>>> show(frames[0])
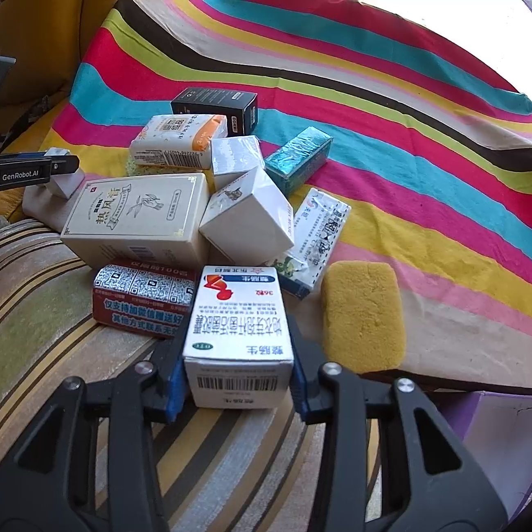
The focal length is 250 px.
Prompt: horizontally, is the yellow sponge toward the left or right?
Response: right

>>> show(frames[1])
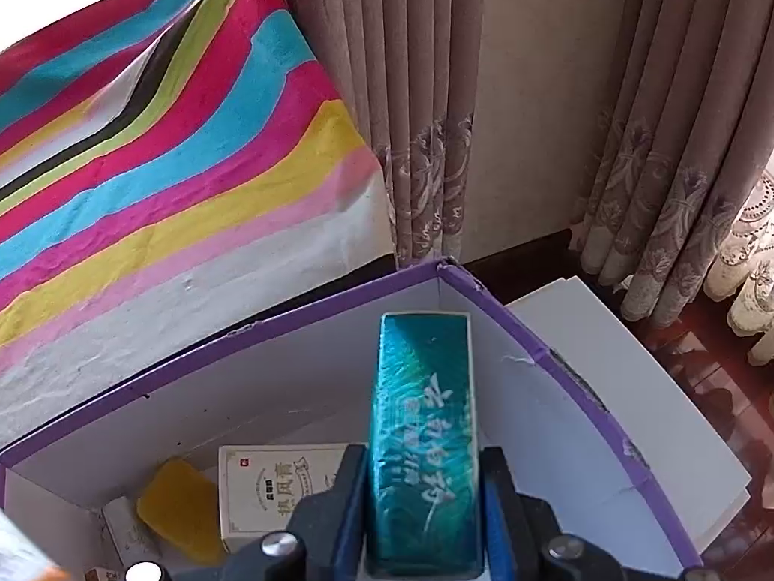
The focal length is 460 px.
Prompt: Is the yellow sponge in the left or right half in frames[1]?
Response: left

